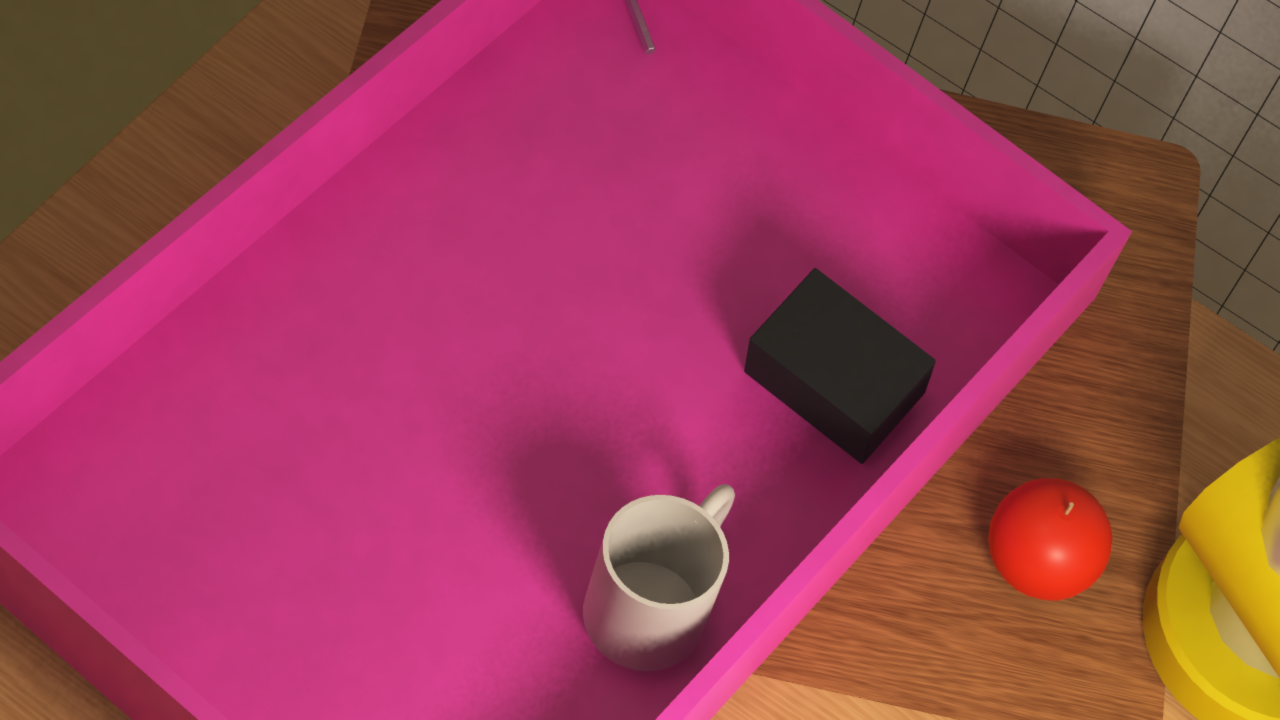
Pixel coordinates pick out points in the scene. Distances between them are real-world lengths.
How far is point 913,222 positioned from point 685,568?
11.78 inches

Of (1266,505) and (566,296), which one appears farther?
(566,296)

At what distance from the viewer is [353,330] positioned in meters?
1.562

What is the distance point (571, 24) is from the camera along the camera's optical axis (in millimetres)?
1704

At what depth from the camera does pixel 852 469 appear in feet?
5.136

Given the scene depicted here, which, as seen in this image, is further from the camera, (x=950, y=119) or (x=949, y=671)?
(x=950, y=119)

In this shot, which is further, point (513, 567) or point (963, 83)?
point (963, 83)

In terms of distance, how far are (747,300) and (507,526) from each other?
0.217m

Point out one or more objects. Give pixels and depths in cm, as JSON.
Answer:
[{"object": "box", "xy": [838, 365], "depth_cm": 153.9}]

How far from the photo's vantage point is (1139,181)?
1712 mm

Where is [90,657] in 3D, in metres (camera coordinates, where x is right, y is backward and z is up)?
(-0.286, -1.399, -0.155)

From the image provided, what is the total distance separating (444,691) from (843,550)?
0.756 feet

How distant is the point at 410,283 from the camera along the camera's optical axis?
1.585 metres

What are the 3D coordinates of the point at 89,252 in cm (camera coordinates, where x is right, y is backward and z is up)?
(-32.1, -156.6, 6.3)

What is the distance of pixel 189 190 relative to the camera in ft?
5.246

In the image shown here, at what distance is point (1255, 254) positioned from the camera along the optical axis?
1971mm

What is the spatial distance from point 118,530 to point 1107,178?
0.664 metres

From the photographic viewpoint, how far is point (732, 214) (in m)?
1.646
